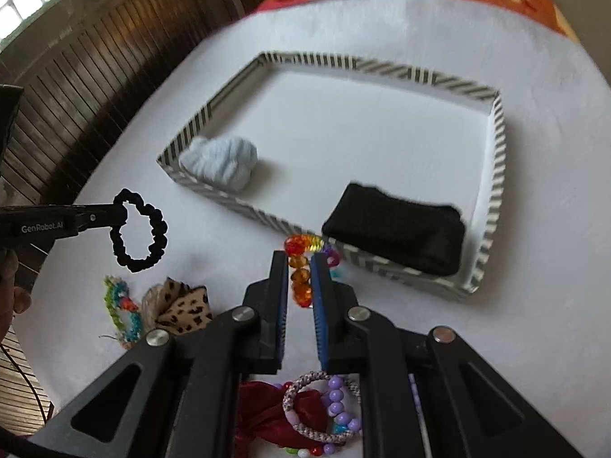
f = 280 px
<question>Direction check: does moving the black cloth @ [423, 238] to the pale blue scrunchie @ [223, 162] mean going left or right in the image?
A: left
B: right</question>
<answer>A</answer>
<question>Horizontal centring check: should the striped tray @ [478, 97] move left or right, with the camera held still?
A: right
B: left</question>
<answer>B</answer>
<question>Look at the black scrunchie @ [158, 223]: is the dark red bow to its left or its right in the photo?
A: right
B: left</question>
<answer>A</answer>
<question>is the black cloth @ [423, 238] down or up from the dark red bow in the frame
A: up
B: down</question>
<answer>A</answer>
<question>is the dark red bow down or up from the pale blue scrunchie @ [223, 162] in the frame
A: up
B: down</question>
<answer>B</answer>
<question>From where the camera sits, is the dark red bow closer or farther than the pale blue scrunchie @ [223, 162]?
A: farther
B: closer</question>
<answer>B</answer>
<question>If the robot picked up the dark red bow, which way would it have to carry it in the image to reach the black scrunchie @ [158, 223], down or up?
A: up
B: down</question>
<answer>A</answer>
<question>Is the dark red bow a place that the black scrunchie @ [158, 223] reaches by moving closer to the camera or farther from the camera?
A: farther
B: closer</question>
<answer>B</answer>
